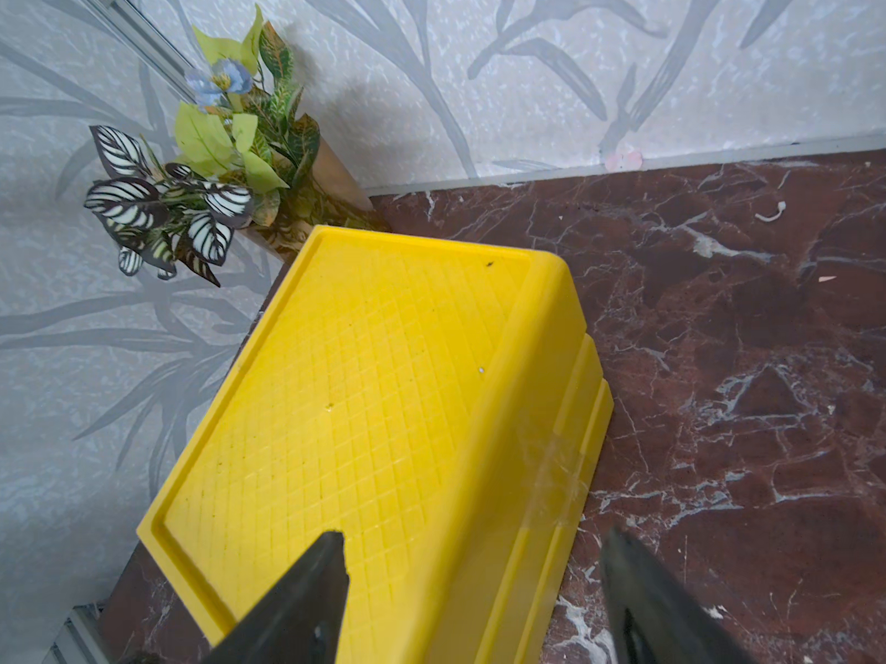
Lateral offset direction of the yellow plastic drawer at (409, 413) relative to the TCP: left or right? Format: JSON

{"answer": "left"}

how far till the fingertips are even with the yellow plastic drawer
Report lengths in m. Format: JSON

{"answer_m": 0.073}

